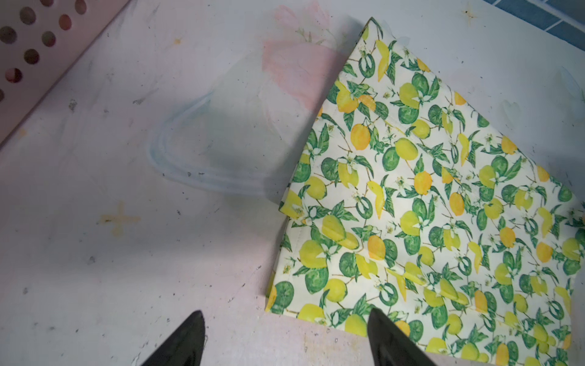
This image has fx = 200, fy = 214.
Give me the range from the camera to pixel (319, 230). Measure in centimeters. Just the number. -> 17.3
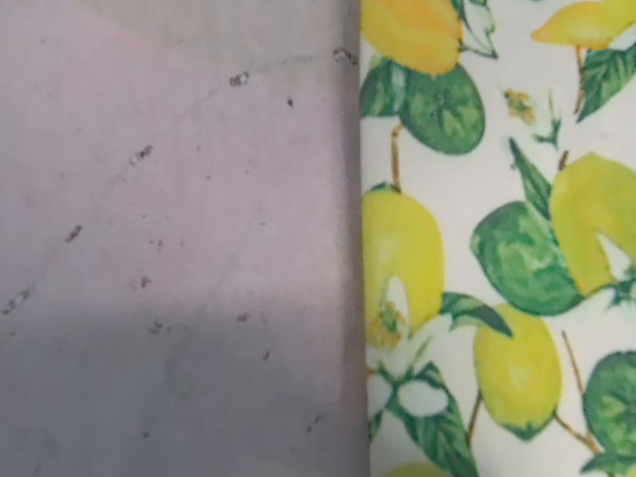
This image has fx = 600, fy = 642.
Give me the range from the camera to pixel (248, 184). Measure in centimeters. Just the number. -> 11.4
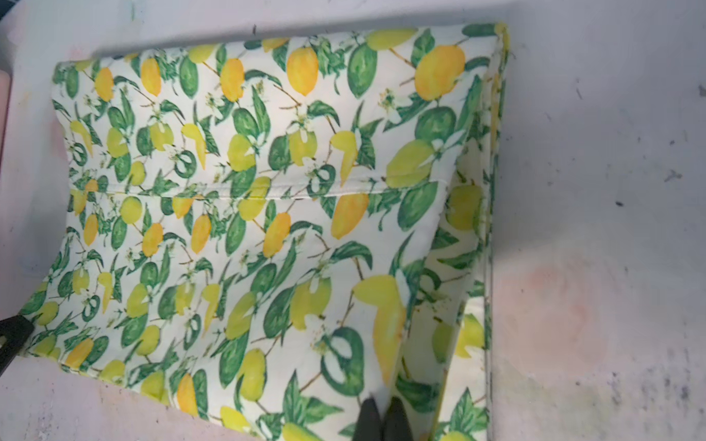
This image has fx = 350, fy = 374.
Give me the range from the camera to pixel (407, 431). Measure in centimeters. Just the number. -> 8.0
